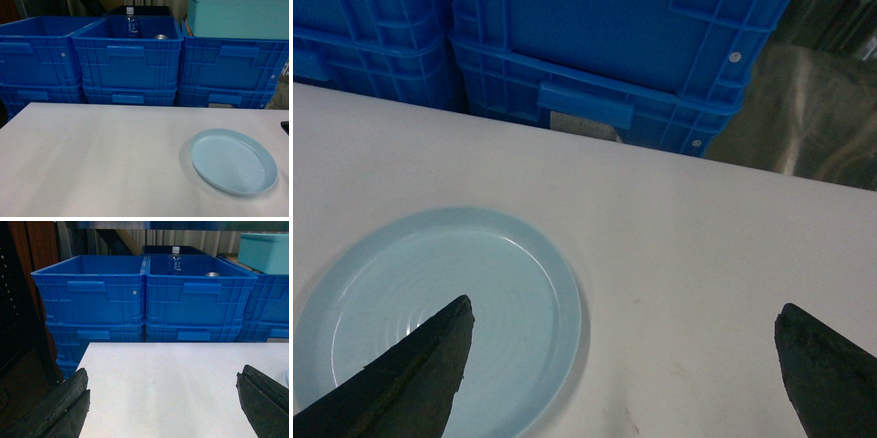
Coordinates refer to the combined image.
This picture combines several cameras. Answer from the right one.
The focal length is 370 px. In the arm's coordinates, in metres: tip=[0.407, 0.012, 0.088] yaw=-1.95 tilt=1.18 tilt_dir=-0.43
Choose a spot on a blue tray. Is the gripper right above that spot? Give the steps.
Blue tray: pixel (489, 283)
Going straight down, the gripper lands at: (566, 419)
Offset right in the picture ≈ -0.065 m
Offset up in the picture ≈ 0.090 m
Picture right, in the arm's axes = (cos(yaw), sin(yaw)) = (cos(-1.95), sin(-1.95)) = (-0.370, -0.929)
Picture up, in the arm's axes = (-sin(yaw), cos(yaw)) = (0.929, -0.370)
Move = offset right * picture right + offset up * picture up = -0.065 * (-0.370, -0.929) + 0.090 * (0.929, -0.370) = (0.108, 0.027) m
Goal = tip + move = (0.407, 0.012) + (0.108, 0.027) = (0.515, 0.039) m
Distance to move = sqrt(0.108^2 + 0.027^2) = 0.111 m
Lined up (within 0.02 m)? 0.111 >= 0.02, so no
